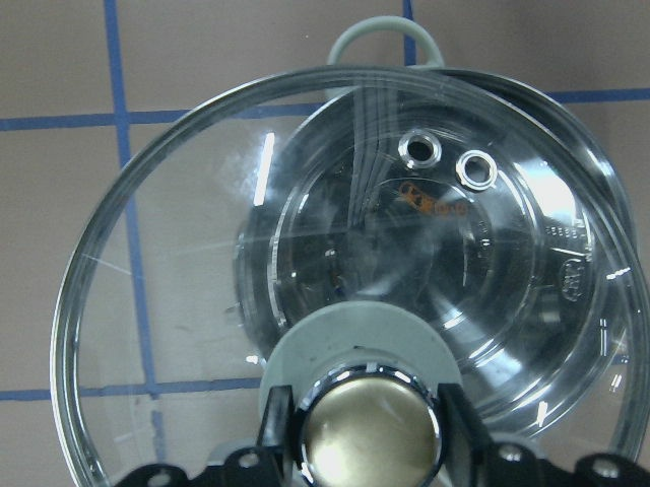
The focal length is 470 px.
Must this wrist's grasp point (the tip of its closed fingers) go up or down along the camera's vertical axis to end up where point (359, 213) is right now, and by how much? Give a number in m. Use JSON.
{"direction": "up", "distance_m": 0.074}

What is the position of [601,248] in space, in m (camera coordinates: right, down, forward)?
(0.117, 0.002, 0.202)

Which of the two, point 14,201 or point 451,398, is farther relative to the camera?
point 14,201

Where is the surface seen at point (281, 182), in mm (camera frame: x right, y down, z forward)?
(-24, -31, 237)

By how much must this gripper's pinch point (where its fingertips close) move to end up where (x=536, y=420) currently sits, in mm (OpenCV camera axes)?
(92, 31, 75)

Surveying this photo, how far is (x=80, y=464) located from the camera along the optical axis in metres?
0.191

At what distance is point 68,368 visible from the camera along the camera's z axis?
191mm

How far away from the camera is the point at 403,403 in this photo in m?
0.134

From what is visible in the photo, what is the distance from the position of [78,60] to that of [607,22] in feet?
1.453

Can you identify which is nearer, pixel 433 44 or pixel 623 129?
pixel 433 44

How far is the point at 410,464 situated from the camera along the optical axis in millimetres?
133

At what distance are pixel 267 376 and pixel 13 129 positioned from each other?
370 mm

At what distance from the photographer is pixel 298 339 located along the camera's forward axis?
0.157 m

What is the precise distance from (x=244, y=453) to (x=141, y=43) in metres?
0.375

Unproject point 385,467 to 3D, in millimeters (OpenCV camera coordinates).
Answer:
(16, 64, 133)

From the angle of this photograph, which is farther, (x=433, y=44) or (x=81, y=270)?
(x=433, y=44)

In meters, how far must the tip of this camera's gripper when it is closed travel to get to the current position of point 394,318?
0.034

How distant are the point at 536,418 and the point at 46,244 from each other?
400mm

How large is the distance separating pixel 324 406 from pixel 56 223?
36.4 cm

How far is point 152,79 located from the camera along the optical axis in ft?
1.284

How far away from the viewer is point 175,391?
1.390 feet

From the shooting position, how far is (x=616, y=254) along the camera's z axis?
198 mm

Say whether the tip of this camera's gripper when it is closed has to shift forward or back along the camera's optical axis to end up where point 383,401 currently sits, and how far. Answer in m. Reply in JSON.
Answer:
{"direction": "back", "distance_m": 0.026}

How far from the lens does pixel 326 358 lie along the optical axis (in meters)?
0.152

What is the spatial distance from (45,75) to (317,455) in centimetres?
40.0

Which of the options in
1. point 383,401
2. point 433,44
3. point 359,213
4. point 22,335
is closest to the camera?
point 383,401

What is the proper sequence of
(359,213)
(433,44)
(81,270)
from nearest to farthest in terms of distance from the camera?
(81,270)
(359,213)
(433,44)
